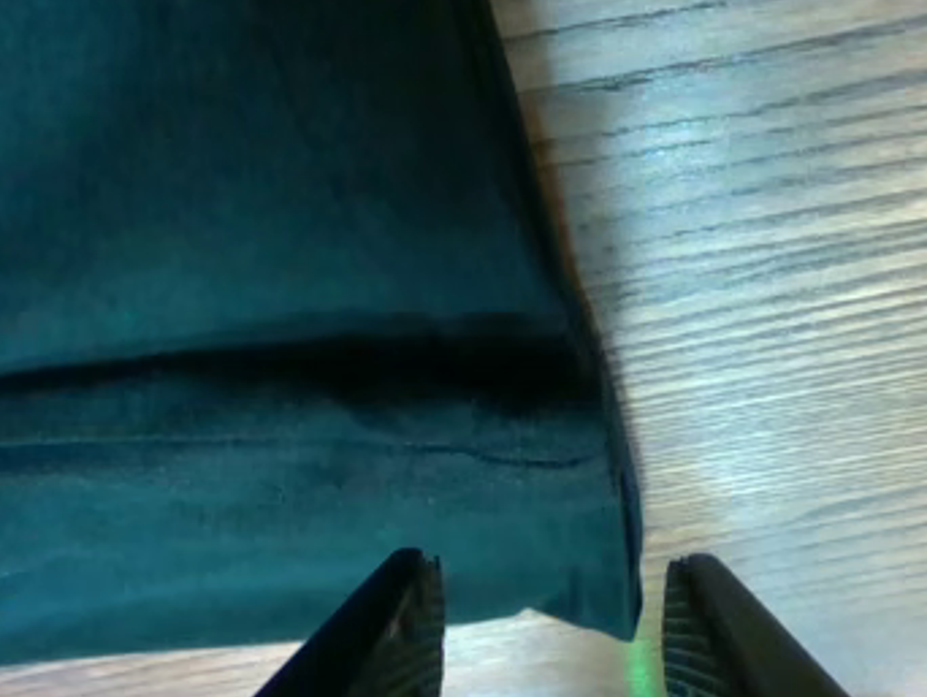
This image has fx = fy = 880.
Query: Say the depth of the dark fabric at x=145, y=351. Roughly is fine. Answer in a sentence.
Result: The depth of the dark fabric at x=145, y=351 is 6 inches.
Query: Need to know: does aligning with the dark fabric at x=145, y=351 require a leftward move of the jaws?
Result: Yes
